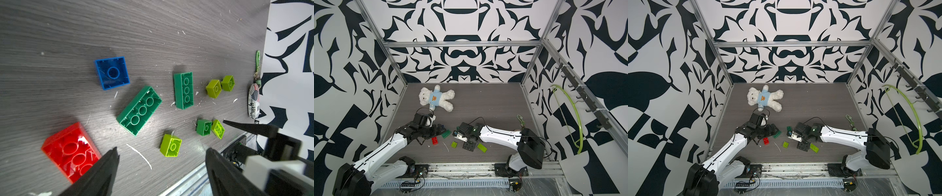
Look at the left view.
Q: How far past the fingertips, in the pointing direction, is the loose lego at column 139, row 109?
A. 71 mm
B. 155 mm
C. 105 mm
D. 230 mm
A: A.
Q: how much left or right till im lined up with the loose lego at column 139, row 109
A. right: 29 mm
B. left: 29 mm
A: B.
